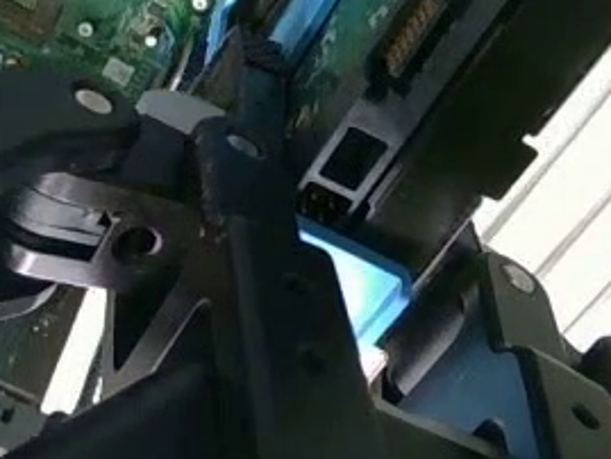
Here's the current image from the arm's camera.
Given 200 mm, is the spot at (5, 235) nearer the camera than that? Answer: Yes.
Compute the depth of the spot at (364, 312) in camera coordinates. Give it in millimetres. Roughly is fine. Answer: 131
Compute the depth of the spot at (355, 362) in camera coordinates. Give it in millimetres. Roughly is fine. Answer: 86
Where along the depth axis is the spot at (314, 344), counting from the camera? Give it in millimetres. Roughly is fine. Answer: 85
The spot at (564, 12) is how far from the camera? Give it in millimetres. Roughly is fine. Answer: 110
